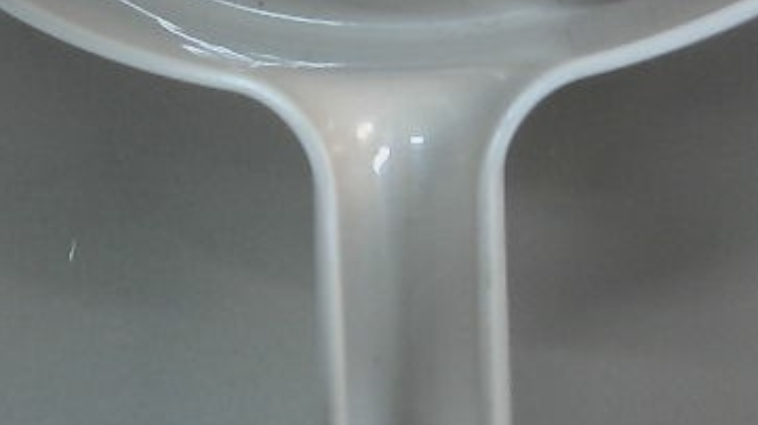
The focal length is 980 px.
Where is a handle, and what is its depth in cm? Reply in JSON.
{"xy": [403, 148], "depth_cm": 15.6}
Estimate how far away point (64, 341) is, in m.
0.235
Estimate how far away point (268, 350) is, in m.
0.228
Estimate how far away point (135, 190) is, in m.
0.230
